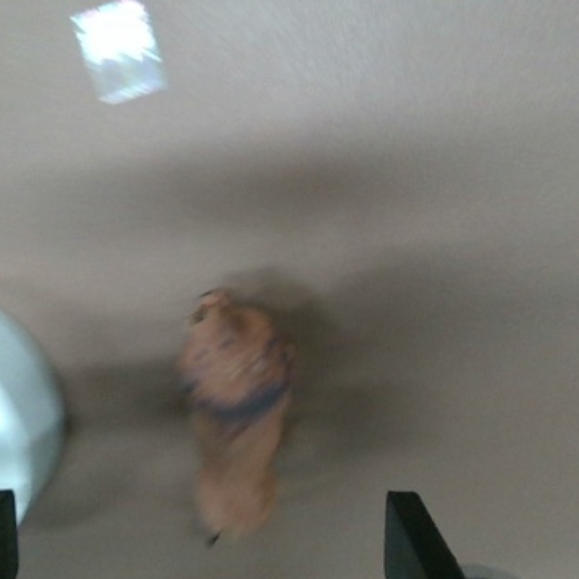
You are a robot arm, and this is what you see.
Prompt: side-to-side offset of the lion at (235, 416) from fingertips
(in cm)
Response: 0.8 to the right

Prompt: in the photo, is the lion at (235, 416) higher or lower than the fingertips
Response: higher

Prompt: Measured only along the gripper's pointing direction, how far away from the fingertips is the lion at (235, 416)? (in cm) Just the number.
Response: 1.5

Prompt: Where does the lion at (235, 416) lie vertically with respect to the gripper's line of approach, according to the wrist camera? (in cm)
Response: 1.9 up

